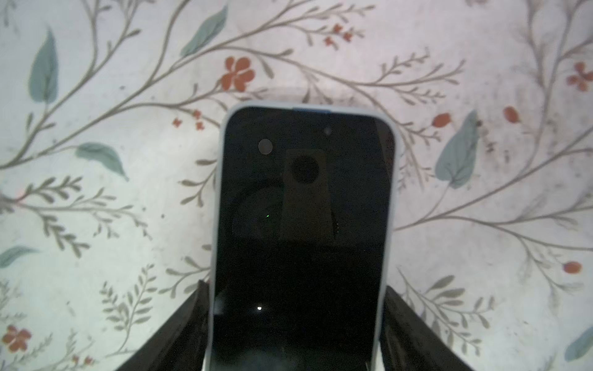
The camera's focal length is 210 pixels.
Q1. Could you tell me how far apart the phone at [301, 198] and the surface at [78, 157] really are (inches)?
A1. Around 4.2 in.

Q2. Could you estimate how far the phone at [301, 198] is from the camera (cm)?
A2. Around 8.5 cm.

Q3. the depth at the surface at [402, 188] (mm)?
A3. Around 95 mm.

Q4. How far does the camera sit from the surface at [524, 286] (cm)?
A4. Around 9.5 cm.

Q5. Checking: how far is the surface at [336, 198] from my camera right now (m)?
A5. Around 0.085 m.

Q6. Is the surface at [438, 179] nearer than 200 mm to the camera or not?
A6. Yes.

